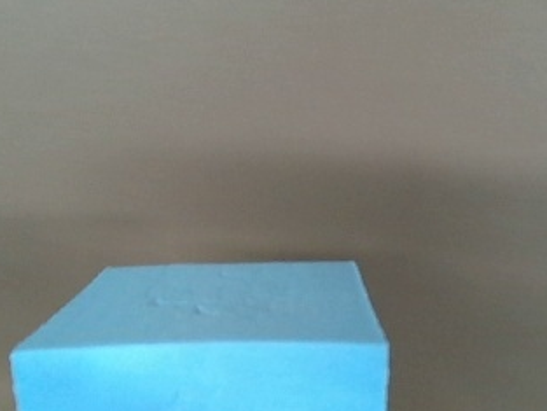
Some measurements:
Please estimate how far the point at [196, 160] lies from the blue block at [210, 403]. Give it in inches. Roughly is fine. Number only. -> 6
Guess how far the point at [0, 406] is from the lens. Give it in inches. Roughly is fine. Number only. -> 11
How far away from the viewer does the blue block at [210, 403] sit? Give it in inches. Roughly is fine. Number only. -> 4
